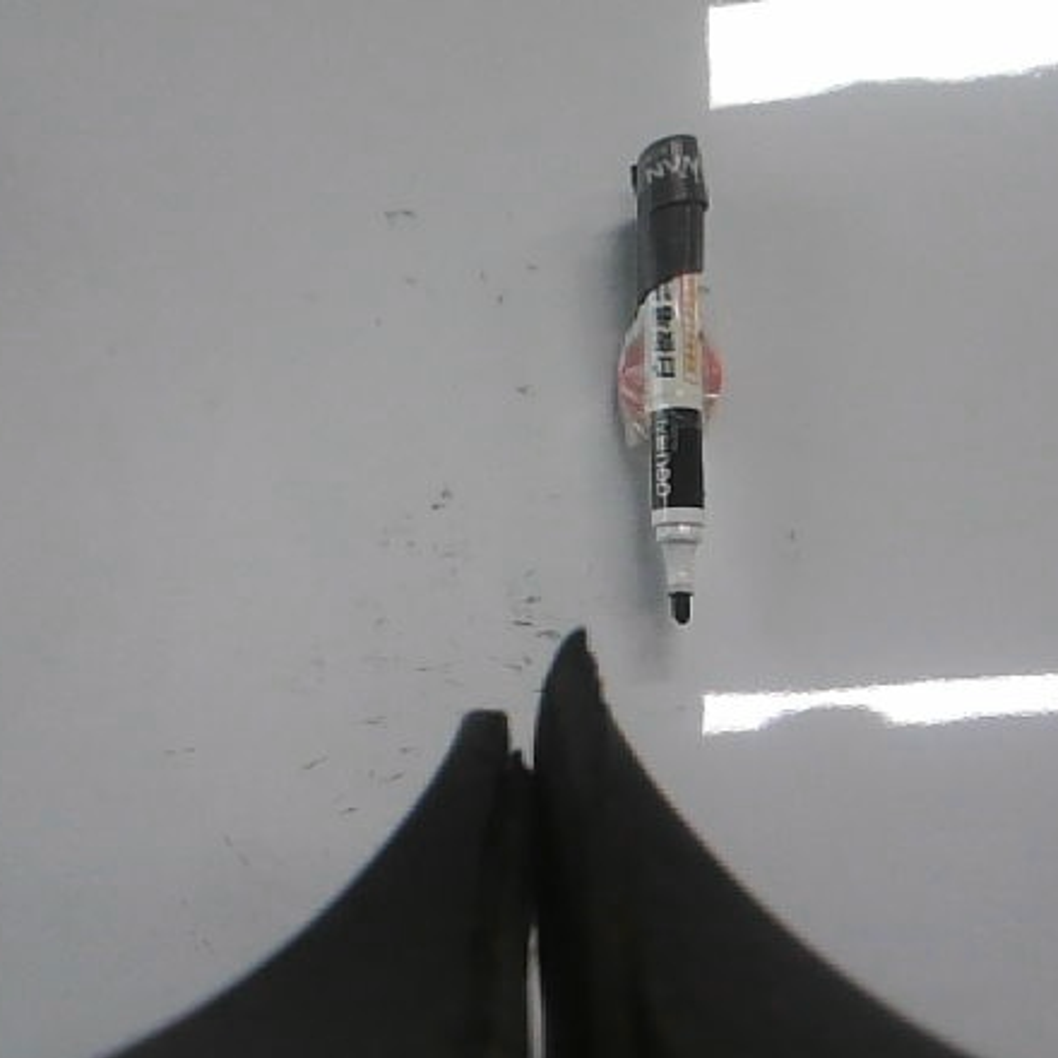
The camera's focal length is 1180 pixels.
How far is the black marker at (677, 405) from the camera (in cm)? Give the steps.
True size ≈ 13.8 cm
Opposite edges: (668, 138), (685, 621)
Apparent size = sqrt((685 - 668)^2 + (621 - 138)^2) = 483 px
Distance = focal length * true size / apparent size = 1180 * 13.8 / 483 = 33.7 cm
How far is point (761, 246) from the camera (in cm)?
36.4
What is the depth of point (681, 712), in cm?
33.5
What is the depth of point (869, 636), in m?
0.336
